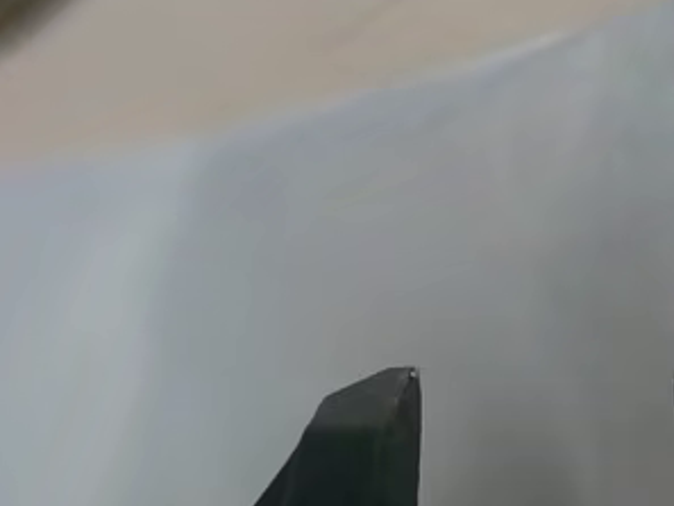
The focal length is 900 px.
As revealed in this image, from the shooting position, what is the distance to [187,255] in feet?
0.658

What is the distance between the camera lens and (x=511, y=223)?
6.44 inches

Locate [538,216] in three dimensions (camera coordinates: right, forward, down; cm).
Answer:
(3.7, 16.2, -0.7)

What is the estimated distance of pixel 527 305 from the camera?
0.149 meters

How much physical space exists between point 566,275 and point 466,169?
0.123ft

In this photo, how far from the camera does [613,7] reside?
7.43 inches

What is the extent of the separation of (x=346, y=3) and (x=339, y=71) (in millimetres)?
26

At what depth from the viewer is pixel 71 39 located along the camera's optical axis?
0.289m

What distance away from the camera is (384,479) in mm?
73

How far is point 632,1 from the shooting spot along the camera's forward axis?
187 mm

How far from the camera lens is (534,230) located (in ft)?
0.525

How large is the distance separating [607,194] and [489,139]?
0.103 feet

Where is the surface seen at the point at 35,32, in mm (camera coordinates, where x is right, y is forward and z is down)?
(-92, 302, -67)

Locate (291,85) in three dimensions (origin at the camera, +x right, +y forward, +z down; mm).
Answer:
(-10, 224, -40)

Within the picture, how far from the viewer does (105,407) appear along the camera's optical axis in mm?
184
